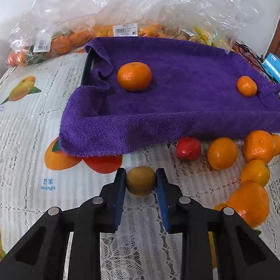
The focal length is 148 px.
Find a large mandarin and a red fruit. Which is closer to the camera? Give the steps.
Large mandarin: pixel (134, 76), depth ≈ 16.0 cm
Red fruit: pixel (188, 148), depth ≈ 12.5 cm
Compare the depths: 12.5 < 16.0
Answer: red fruit
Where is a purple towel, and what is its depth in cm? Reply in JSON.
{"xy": [166, 102], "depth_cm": 17.6}
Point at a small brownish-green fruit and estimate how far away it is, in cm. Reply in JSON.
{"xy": [140, 181], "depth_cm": 10.7}
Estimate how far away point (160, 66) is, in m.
0.23
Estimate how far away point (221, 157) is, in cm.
11.9
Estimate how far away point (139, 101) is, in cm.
17.2
